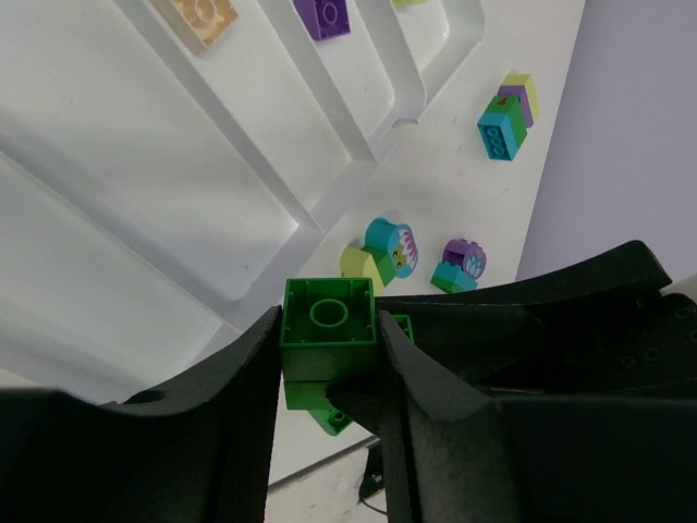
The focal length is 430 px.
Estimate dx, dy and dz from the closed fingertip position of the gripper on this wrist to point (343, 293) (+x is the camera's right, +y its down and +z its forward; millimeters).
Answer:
(5, -7, 4)

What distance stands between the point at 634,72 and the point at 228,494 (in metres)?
0.790

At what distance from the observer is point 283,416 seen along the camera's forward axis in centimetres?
42.3

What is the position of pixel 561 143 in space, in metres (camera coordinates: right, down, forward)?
(0.359, -0.203, 0.709)

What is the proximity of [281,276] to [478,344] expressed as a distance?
0.194 meters

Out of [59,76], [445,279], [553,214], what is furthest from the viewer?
[553,214]

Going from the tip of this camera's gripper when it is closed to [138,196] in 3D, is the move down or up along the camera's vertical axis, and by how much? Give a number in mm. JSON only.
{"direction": "up", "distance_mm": 60}

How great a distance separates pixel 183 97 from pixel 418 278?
0.341m

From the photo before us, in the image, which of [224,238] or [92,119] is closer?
[92,119]

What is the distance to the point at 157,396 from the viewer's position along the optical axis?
7.4 centimetres

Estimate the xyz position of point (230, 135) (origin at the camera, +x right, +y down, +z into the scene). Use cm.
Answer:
(-8.1, -8.9, 29.3)

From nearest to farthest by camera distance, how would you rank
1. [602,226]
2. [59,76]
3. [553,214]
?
[59,76] < [602,226] < [553,214]

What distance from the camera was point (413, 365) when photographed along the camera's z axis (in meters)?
0.095

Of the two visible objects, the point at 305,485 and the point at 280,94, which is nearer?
the point at 280,94

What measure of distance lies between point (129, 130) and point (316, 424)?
0.344 m

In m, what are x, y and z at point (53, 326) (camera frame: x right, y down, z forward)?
(-0.177, 0.037, 0.254)

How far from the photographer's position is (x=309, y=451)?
46.8cm

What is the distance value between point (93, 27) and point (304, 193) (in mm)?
181

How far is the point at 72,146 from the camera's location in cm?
23.6

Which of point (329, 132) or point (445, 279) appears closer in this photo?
point (329, 132)

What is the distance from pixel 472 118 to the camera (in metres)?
0.514

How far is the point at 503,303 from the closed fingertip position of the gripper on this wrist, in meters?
0.070

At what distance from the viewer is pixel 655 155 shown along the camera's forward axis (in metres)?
0.622

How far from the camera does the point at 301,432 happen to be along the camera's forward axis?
0.449 meters

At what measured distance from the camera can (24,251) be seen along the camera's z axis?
0.768ft

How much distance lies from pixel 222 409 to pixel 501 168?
1.968ft

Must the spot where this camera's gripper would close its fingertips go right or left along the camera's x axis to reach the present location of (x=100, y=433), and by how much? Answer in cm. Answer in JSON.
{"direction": "left", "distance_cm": 1.8}
